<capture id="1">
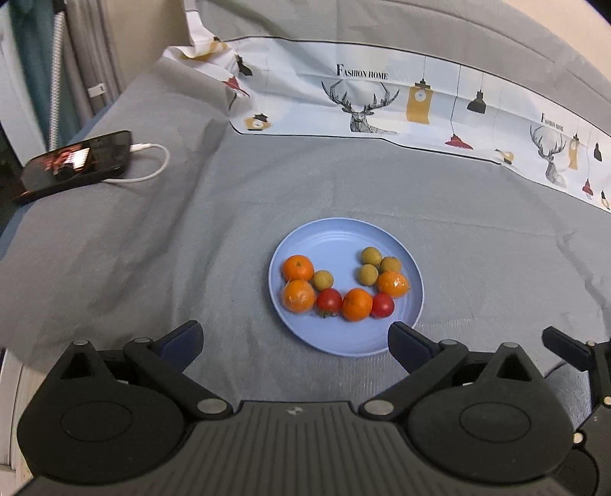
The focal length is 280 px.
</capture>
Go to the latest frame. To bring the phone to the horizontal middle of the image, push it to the right.
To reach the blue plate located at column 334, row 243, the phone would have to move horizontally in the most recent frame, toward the right.
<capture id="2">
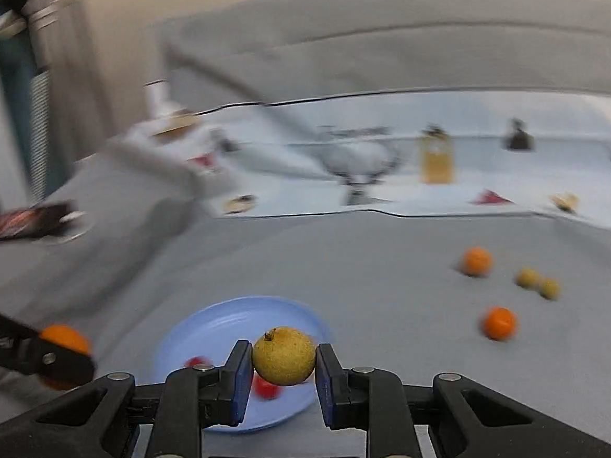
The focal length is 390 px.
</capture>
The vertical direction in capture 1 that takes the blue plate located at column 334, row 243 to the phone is up.
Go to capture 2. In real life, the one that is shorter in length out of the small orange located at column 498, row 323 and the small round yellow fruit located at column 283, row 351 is the small round yellow fruit.
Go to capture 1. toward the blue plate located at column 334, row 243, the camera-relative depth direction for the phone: farther
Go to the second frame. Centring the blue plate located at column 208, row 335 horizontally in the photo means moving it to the right.
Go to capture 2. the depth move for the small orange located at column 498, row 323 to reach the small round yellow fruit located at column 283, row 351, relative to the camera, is closer
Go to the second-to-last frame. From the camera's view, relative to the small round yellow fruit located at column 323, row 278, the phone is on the left.
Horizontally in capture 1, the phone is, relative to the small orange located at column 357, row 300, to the left.
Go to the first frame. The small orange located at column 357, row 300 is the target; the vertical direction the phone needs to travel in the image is down.
